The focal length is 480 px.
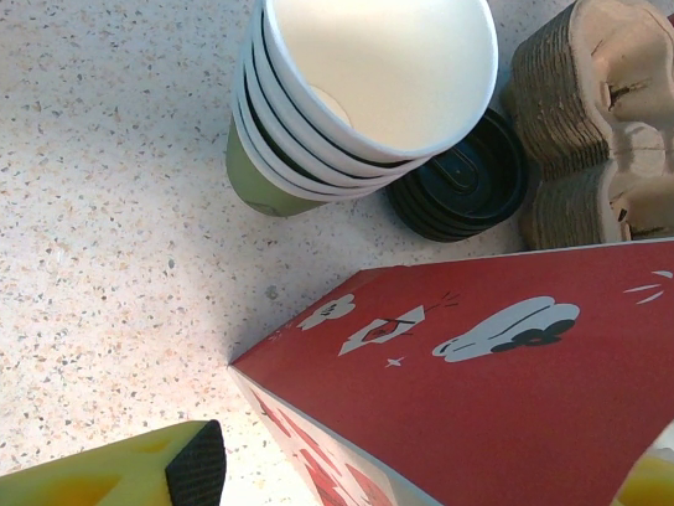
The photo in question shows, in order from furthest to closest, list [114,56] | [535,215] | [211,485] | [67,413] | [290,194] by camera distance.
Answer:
[535,215]
[114,56]
[67,413]
[290,194]
[211,485]

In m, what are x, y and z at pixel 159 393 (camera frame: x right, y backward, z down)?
(-0.103, -0.281, 0.082)

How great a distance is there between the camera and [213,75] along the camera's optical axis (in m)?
0.317

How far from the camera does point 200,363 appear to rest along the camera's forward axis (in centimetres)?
29.1

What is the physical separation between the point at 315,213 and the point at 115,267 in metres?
0.127

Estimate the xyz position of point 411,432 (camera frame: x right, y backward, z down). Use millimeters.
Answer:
(18, -112, 42)

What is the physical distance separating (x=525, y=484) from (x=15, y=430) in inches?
10.76

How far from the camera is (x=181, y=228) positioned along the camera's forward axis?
0.978ft

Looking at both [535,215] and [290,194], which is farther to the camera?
[535,215]

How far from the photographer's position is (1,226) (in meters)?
0.265

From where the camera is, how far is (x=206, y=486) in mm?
84

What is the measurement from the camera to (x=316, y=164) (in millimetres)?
183

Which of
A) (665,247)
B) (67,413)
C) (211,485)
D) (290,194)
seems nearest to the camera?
(211,485)

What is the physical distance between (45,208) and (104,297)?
5.8cm

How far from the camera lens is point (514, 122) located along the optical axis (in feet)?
1.212

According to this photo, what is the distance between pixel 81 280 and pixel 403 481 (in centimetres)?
24.0

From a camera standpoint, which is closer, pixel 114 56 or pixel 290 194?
pixel 290 194

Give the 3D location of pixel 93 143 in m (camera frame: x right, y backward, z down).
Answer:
(-0.142, -0.287, -0.064)

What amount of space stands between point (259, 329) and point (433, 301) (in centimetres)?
15.2

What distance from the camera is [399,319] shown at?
191mm

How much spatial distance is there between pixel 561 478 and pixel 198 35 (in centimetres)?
32.8

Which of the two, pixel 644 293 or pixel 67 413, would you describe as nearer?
pixel 644 293

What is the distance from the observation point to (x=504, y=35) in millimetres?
412
